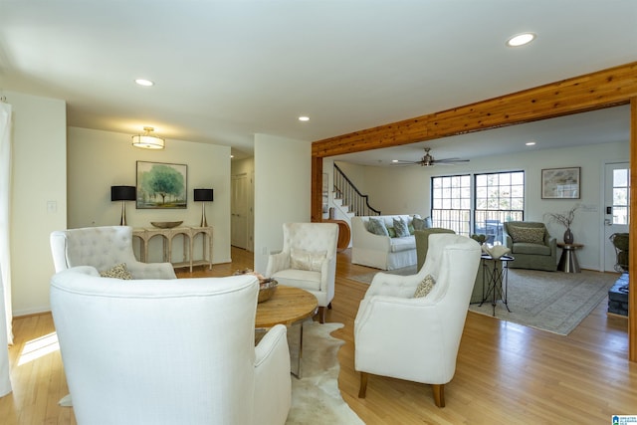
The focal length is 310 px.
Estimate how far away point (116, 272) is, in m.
2.473
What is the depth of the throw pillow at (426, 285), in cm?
218.9
